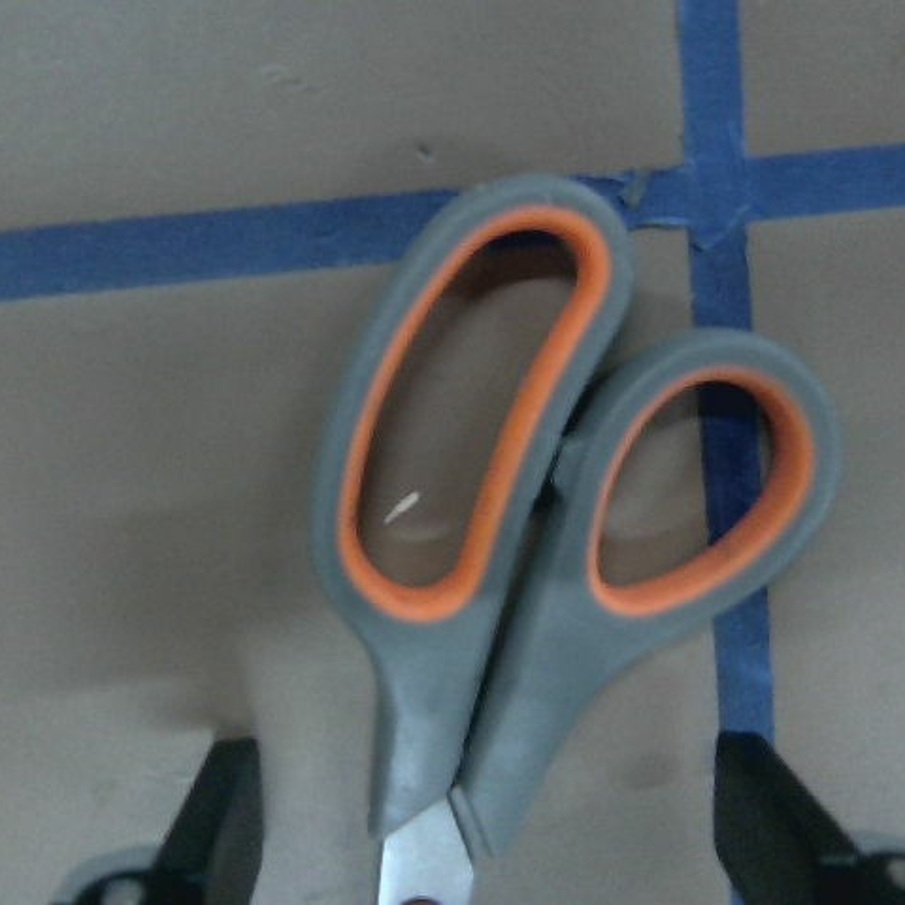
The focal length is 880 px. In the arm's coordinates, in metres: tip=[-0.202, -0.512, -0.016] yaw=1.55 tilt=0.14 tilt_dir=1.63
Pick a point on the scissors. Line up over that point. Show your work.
Scissors: at (528, 658)
Going straight down, the gripper lands at: (481, 768)
Error right in the image ≈ 0.004 m
Error up in the image ≈ 0.026 m
Image right, in the arm's axes = (cos(yaw), sin(yaw)) = (cos(1.55), sin(1.55)) = (0.021, 1.000)
Image up, in the arm's axes = (-sin(yaw), cos(yaw)) = (-1.000, 0.021)
Move = error right * image right + error up * image up = 0.004 * (0.021, 1.000) + 0.026 * (-1.000, 0.021) = (-0.026, 0.005) m
Target = tip + move = (-0.202, -0.512) + (-0.026, 0.005) = (-0.228, -0.507) m
Length of the move = sqrt((-0.026)^2 + 0.005^2) = 0.026 m
Already lined up (within 0.02 m)? 0.026 >= 0.02, so no
